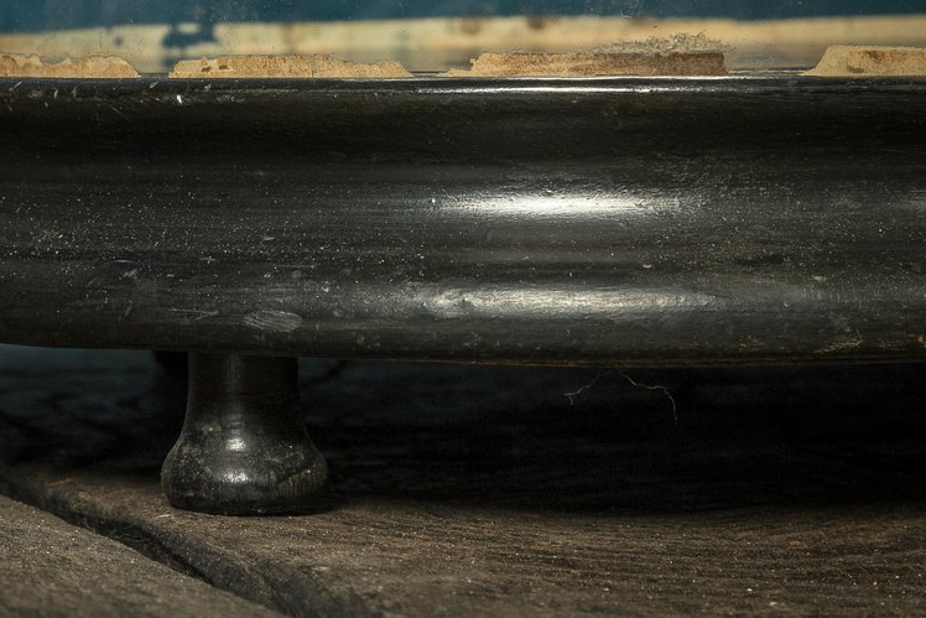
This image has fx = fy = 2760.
(1) I'm curious how wide the turned bun foot is. Use meters. Just the number.
Solution: 0.023
(2) How far is the turned bun foot from me, looking through this camera? Use meters. Just the number.
Solution: 0.399
